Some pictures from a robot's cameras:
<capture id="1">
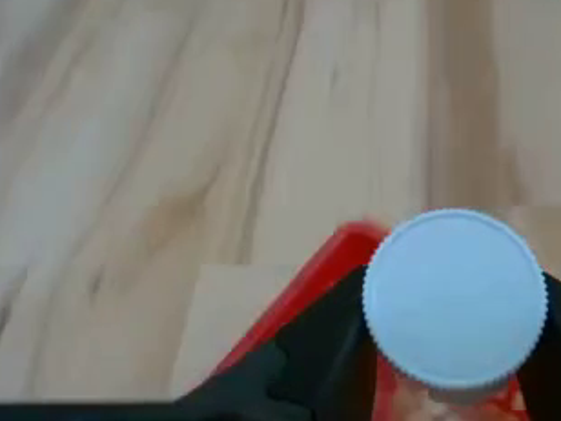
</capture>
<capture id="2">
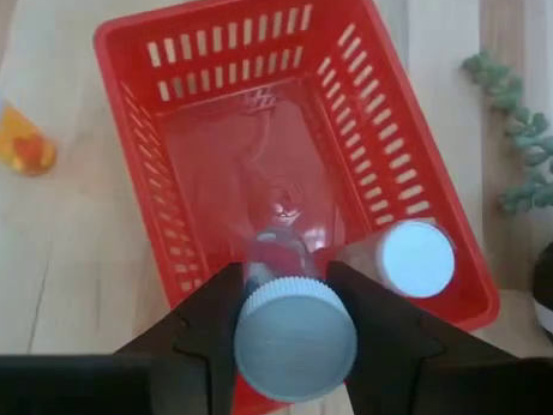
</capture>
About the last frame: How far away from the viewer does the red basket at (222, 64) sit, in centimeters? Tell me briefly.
About 18.5 cm.
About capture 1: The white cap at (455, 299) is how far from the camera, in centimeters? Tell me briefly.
Looks like 8.1 cm.
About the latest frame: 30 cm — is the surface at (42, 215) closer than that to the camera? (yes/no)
yes
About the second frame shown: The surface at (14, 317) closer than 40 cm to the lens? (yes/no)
yes
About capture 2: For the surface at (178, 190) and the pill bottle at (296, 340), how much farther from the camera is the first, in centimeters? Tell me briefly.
11.2 cm more distance.
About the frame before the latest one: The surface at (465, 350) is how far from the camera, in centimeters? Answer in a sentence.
It's about 7.7 cm away.
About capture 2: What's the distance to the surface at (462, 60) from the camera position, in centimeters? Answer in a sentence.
Its depth is about 23.4 cm.
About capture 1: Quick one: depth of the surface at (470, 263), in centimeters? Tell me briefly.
8.2 cm from the camera.
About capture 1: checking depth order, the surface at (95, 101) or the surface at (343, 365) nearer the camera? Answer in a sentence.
The surface at (343, 365) is closest.
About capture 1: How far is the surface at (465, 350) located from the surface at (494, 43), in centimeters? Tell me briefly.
About 29.2 cm, straight-line.
